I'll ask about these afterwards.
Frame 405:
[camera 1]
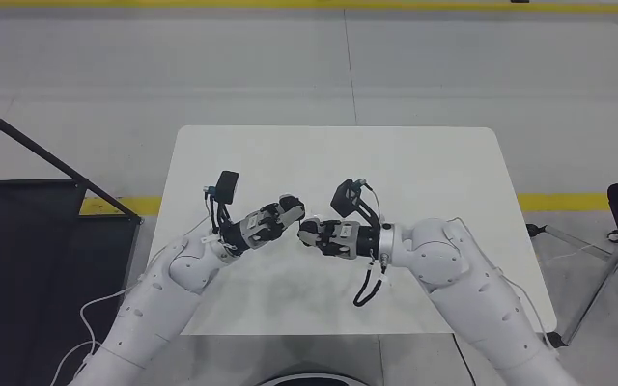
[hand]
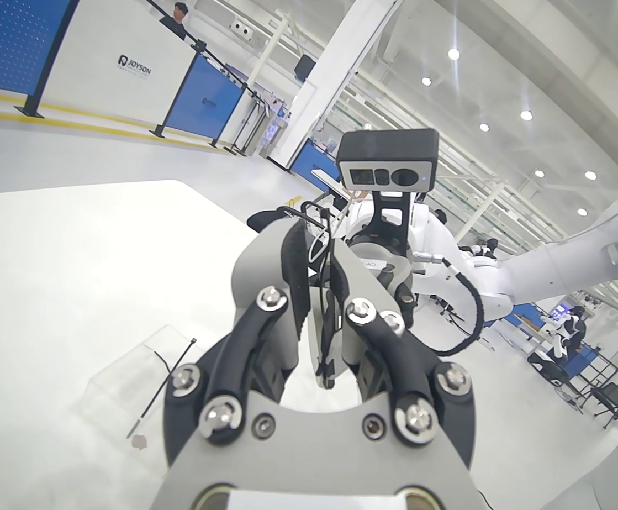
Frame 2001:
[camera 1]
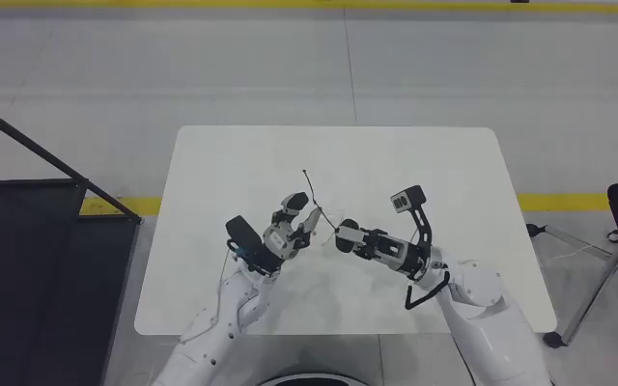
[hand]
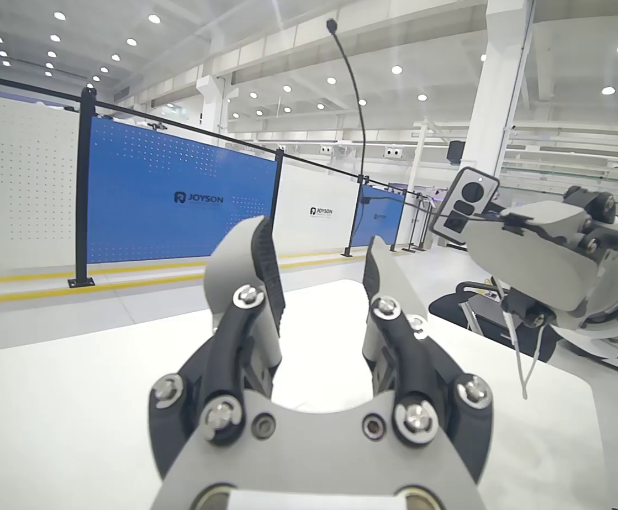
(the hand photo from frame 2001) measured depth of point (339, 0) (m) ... 4.17
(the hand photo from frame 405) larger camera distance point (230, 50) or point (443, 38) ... point (230, 50)
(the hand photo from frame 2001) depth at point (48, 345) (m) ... 0.34
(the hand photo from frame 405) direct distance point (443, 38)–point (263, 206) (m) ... 3.87
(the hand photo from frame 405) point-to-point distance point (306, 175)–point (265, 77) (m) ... 2.07
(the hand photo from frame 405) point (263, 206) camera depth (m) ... 3.07
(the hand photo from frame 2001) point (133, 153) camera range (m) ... 1.66
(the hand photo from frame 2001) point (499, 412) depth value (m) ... 0.35
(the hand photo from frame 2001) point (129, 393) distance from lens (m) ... 0.29
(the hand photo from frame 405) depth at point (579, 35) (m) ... 2.41
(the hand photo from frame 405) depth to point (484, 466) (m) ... 1.58
